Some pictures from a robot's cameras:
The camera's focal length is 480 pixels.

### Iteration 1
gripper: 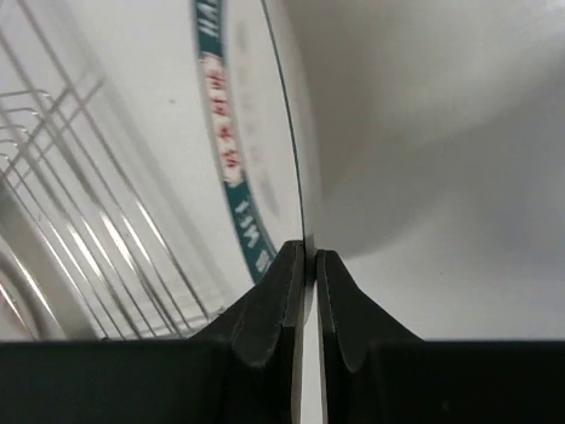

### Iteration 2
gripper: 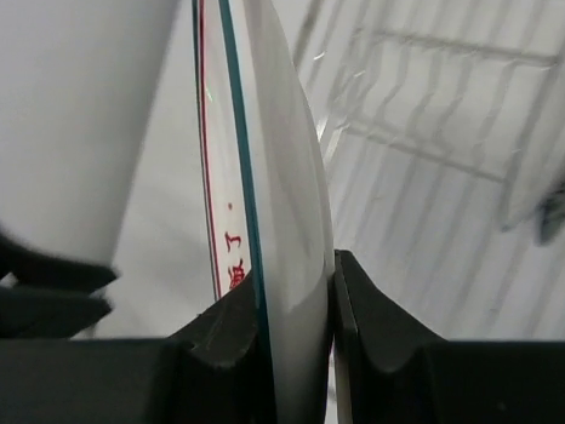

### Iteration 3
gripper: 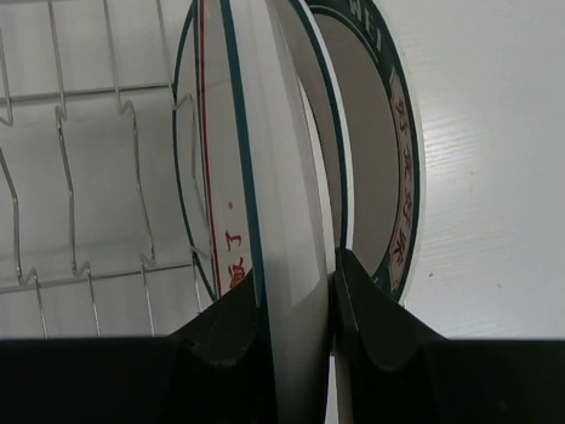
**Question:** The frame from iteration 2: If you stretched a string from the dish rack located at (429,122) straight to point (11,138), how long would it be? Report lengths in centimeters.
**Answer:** 64.8 centimeters

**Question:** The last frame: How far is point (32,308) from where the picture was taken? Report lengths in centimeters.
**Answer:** 31.3 centimeters

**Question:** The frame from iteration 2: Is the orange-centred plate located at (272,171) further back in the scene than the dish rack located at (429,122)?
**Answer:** no

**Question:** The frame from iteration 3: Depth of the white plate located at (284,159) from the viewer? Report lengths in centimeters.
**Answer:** 9.4 centimeters

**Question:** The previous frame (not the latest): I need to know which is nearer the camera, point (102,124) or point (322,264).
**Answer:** point (322,264)

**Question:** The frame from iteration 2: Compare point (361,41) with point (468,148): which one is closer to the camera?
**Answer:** point (468,148)

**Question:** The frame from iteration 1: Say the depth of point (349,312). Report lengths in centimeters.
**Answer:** 9.2 centimeters

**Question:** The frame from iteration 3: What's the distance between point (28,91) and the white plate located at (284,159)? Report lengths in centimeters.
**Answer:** 26.7 centimeters

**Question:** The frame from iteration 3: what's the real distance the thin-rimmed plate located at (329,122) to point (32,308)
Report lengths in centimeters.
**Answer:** 25.3 centimeters

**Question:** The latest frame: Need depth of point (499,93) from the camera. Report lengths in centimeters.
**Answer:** 32.9 centimeters

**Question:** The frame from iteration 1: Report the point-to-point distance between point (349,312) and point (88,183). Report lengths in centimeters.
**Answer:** 37.3 centimeters

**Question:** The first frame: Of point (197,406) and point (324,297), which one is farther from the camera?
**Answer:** point (324,297)

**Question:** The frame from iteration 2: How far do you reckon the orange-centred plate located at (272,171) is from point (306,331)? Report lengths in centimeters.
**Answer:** 3.3 centimeters

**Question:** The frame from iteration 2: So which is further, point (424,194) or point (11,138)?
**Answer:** point (11,138)

